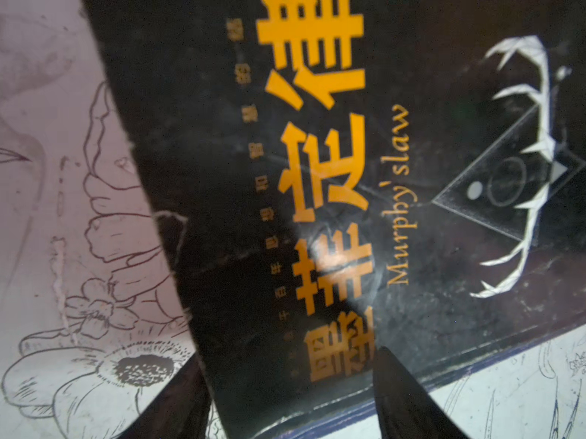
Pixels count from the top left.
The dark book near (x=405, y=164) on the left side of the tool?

no

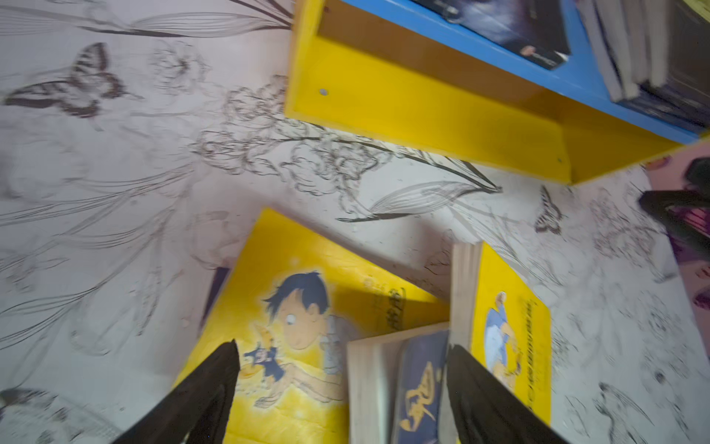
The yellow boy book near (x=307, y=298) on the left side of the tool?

yes

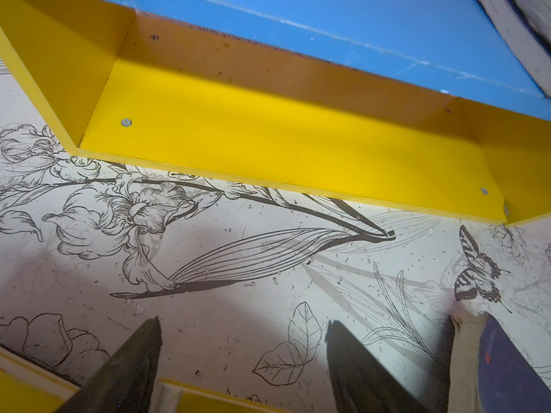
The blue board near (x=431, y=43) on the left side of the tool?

no

